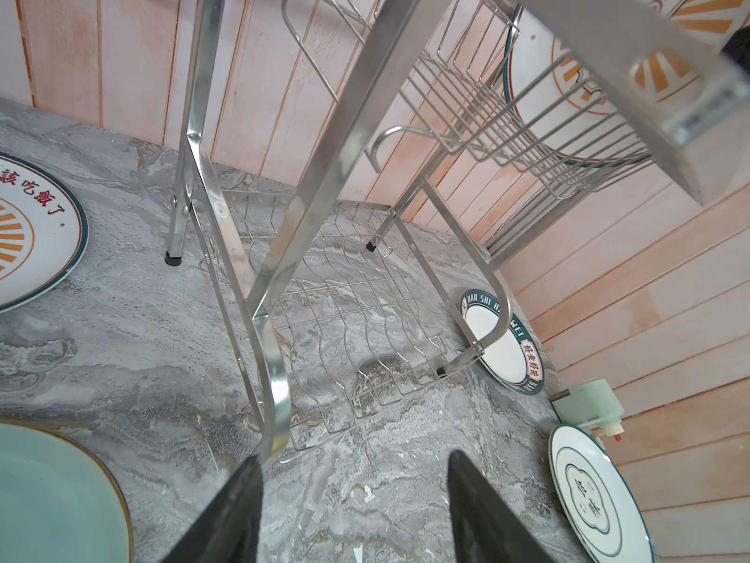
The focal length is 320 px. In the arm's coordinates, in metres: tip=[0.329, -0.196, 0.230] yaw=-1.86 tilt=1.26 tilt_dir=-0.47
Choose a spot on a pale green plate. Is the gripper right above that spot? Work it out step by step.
Pale green plate: at (6, 491)
Where the gripper would land: (210, 552)
Offset right in the picture: about -0.133 m
Offset up in the picture: about 0.023 m
Picture right, in the arm's axes = (cos(yaw), sin(yaw)) = (cos(-1.86), sin(-1.86)) = (-0.285, -0.958)
Picture up, in the arm's axes = (-sin(yaw), cos(yaw)) = (0.958, -0.285)
Move = offset right * picture right + offset up * picture up = -0.133 * (-0.285, -0.958) + 0.023 * (0.958, -0.285) = (0.060, 0.121) m
Goal = tip + move = (0.329, -0.196) + (0.060, 0.121) = (0.389, -0.075) m
Length of the move = sqrt(0.060^2 + 0.121^2) = 0.135 m
Lined up (within 0.02 m)? 0.135 >= 0.02, so no
